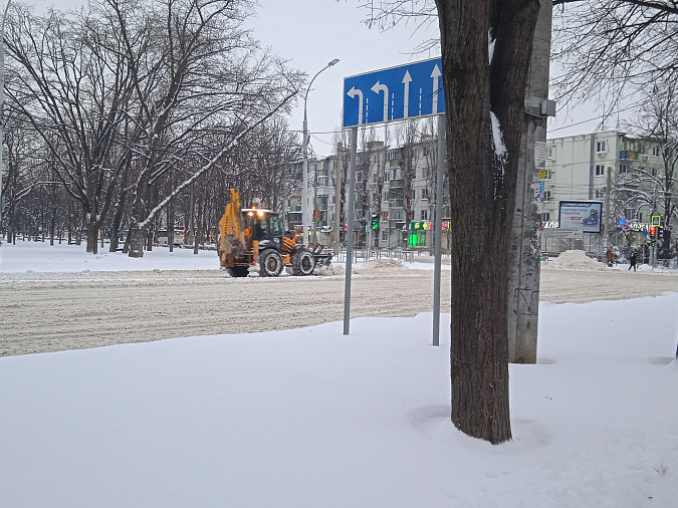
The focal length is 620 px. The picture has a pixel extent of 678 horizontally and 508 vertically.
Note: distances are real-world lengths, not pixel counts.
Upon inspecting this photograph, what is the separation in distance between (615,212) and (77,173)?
52093 mm

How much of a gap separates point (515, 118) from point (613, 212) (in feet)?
216

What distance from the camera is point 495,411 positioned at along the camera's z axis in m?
4.35

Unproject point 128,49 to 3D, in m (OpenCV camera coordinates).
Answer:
(-10.29, -9.97, 29.72)

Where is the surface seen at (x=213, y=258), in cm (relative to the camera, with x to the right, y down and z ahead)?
(-778, 28, 3792)

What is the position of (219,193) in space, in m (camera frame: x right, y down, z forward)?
(-9.71, -4.93, 49.70)

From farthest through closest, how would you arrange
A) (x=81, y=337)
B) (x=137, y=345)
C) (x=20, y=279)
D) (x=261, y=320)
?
(x=20, y=279)
(x=261, y=320)
(x=81, y=337)
(x=137, y=345)

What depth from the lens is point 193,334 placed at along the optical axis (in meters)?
9.32

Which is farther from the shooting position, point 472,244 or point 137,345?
point 137,345

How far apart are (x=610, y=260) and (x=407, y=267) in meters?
18.1

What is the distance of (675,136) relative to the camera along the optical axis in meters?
41.6

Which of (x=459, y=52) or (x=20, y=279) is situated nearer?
(x=459, y=52)

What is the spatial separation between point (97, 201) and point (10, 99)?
22.9ft

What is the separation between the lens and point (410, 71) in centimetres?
791

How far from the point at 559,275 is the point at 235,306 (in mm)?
22519

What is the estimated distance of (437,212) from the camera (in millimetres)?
7729

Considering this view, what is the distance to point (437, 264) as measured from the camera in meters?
7.62

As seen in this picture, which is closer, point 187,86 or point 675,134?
point 187,86

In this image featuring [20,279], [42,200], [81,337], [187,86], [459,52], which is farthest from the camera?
[42,200]

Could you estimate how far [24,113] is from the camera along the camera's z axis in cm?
3096

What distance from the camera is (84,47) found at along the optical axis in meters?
31.9

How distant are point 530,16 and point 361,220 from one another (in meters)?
37.0

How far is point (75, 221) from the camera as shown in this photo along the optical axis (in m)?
66.7
